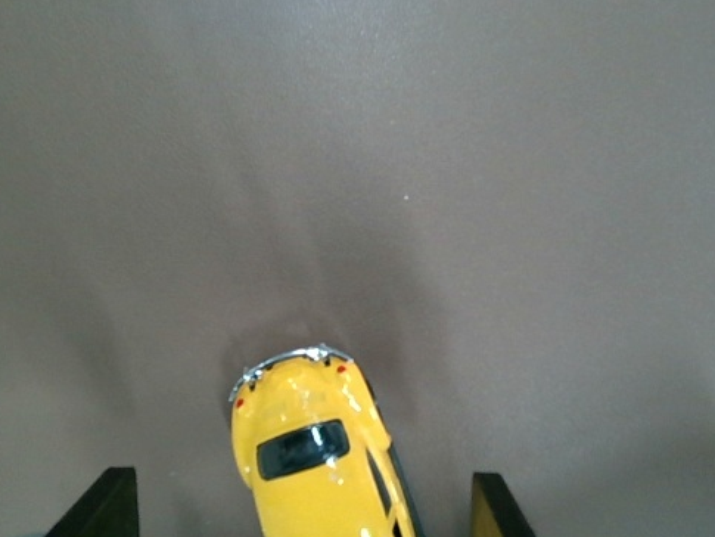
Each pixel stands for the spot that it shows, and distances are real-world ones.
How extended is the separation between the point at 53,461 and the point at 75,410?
1.9 cm

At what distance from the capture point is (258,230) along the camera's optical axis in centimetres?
18.0

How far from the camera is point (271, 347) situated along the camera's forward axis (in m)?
0.183

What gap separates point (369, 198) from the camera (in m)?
0.180

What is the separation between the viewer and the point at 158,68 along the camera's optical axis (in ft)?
0.575

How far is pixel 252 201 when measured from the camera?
0.588ft

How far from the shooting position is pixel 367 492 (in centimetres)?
15.6

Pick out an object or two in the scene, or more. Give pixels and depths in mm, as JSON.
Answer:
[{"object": "car", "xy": [330, 497], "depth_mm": 153}]

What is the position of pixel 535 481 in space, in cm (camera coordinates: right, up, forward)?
(5.9, -7.1, 18.8)

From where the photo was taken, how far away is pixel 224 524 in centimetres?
18.7

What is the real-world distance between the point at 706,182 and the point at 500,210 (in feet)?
0.217

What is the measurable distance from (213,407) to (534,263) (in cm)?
11.3

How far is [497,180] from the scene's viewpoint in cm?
18.0

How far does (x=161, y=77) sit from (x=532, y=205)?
0.402ft

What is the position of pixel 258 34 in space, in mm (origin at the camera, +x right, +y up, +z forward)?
(-30, 72, 175)
